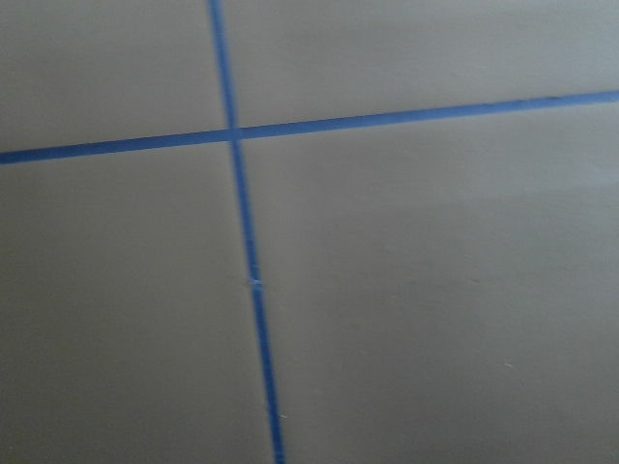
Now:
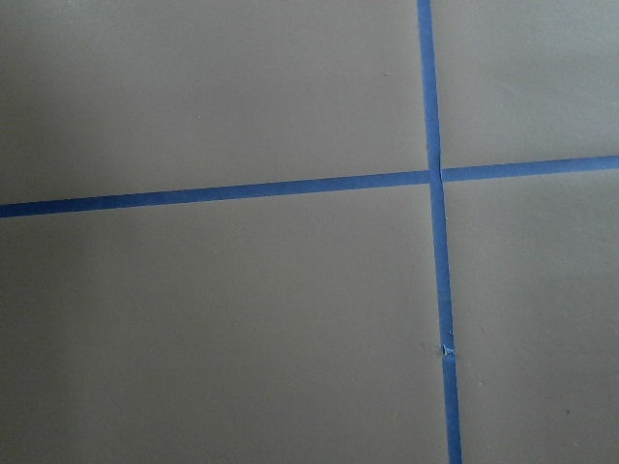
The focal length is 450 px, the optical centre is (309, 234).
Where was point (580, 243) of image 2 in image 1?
[357, 186]
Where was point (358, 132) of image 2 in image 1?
[164, 100]
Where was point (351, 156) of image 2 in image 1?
[160, 121]
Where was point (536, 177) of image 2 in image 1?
[317, 133]
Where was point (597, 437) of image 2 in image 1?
[379, 344]
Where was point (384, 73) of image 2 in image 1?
[182, 48]
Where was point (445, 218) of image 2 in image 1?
[243, 171]
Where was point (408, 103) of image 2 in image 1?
[205, 73]
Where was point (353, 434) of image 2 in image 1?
[181, 354]
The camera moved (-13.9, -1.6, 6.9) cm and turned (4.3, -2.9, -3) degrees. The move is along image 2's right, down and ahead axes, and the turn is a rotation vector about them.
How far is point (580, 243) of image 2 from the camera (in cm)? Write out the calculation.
Same point in image 1: (357, 186)
Lens distortion: small
With the camera's turn undone = (357, 186) rotated by (-4.3, 2.9, 3) degrees = (381, 223)
Disparity in x = 381 - 580 = -199 px
Pixels from centre = 381 - 309 = 72 px
Depth = (focal length * move right - pixels from centre * move ahead) / disparity = (450 * (-13.9) - 72 * 6.9) / (-199) = (-6255 - 496.8) / (-199) = -6751.8 / (-199) = 33.9 cm
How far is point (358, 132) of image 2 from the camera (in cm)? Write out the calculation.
Same point in image 1: (164, 100)
Lens distortion: small
With the camera's turn undone = (164, 100) rotated by (-4.3, 2.9, 3) degrees = (197, 131)
Disparity in x = 197 - 358 = -161 px
Pixels from centre = 197 - 309 = -112 px
Depth = (focal length * move right - pixels from centre * move ahead) / disparity = (450 * (-13.9) - (-112) * 6.9) / (-161) = (-6255 - (-772.8)) / (-161) = -5482.2 / (-161) = 34.1 cm
